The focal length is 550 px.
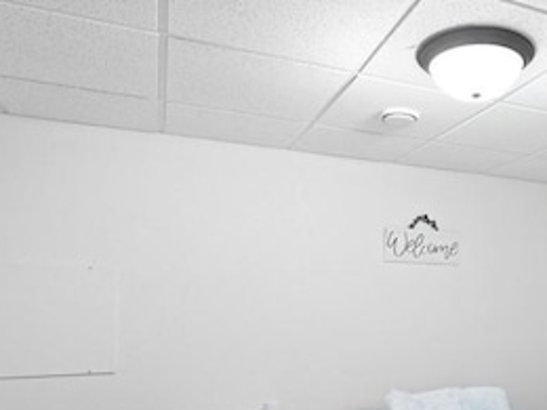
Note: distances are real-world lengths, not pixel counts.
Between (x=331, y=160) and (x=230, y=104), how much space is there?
88 cm

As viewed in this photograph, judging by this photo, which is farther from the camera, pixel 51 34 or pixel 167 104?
pixel 167 104

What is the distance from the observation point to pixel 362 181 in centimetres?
341

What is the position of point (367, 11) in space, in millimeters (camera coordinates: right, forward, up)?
(299, 1760, 569)

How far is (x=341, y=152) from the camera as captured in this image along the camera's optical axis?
3310 millimetres

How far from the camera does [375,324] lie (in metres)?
3.30

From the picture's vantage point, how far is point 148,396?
3.02 metres

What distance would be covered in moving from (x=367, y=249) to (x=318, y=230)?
32 cm

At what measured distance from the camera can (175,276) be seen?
3.14 meters

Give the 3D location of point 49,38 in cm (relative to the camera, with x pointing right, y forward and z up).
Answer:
(-68, 222, 52)

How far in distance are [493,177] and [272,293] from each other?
66.9 inches

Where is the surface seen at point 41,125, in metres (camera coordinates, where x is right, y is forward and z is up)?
(-1.03, 3.14, 0.34)

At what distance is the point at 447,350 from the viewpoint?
3.36 metres

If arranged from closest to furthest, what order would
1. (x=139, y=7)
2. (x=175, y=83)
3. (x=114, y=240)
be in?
(x=139, y=7), (x=175, y=83), (x=114, y=240)

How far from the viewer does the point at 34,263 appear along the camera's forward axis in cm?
302

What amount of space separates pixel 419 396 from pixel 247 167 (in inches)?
63.5

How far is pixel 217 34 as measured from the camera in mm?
2041

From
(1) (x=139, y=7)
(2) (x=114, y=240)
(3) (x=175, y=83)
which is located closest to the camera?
(1) (x=139, y=7)

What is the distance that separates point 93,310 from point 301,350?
41.8 inches

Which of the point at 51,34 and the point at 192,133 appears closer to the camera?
the point at 51,34

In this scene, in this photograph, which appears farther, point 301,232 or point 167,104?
point 301,232

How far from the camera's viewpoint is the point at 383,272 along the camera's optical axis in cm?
336

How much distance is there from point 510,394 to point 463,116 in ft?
6.61
